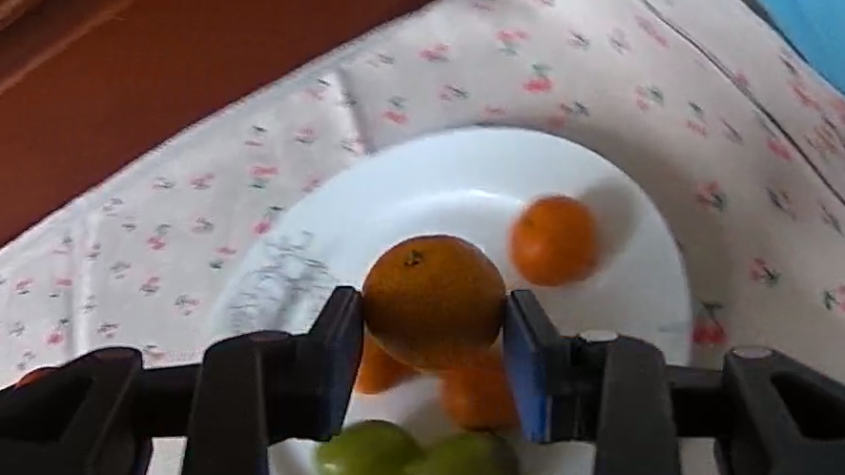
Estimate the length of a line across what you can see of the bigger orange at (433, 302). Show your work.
Physical size ≈ 2.8 cm
Edge pixels: (433, 236), (433, 369)
Apparent size = 369 - 236 = 133 px
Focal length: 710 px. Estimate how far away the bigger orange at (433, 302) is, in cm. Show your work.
Distance = focal length × physical size / apparent size = 710 × 2.8 / 133 = 14.9 cm
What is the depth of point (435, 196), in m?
0.312
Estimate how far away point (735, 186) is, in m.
0.255
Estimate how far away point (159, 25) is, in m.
0.374
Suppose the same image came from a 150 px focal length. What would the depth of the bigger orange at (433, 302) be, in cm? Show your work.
Distance = focal length × physical size / apparent size = 150 × 2.8 / 133 = 3.2 cm
